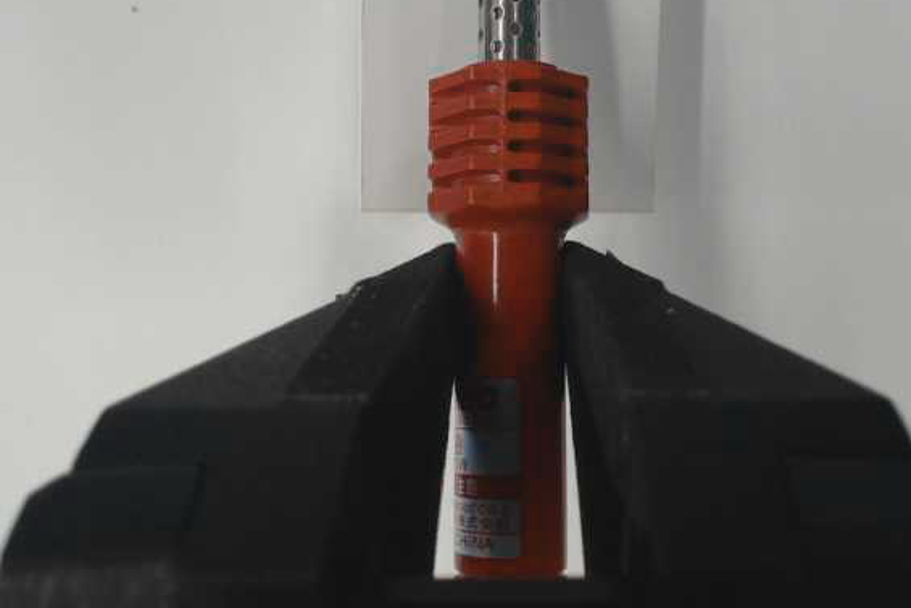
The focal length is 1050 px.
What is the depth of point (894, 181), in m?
0.224
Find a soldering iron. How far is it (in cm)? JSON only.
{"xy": [508, 181], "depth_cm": 15.0}
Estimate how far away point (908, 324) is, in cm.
22.9
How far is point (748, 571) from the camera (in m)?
0.069
